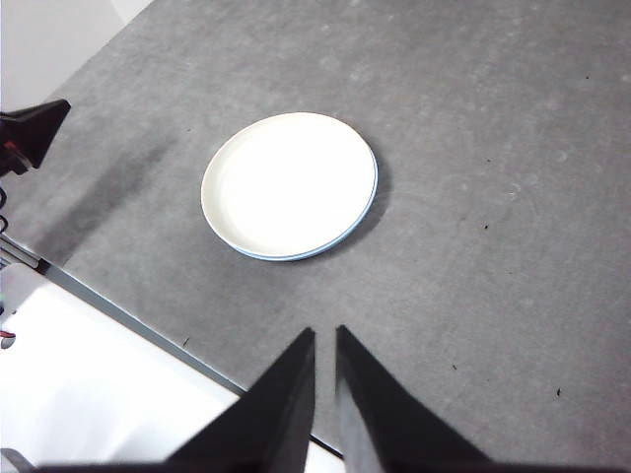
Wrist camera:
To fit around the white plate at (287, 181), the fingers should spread 7.9 inches.
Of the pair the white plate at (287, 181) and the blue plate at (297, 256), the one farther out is the white plate.
